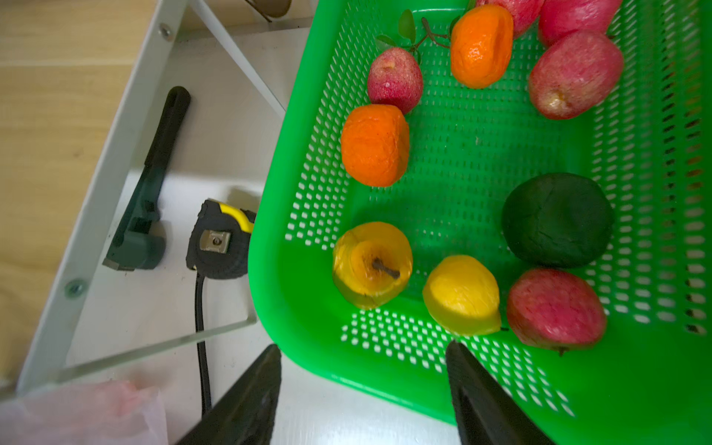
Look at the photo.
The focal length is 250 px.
### Suppose the arm on whichever side of the frame is closer handles the tape measure. Is that the left-side arm?
yes

### Would a leftward sideways sweep of the gripper, in the camera's view, be the direction that could clip the tape measure?
yes

### In a depth map from this camera where larger values mean farther, would the yellow pear-like fruit at pixel [372, 266] have a larger value than the tape measure?
no

### A helper must lay a rope straight from the camera to one object. Which requires the longest rope, the yellow pear-like fruit at pixel [372, 266] or the tape measure?
the tape measure

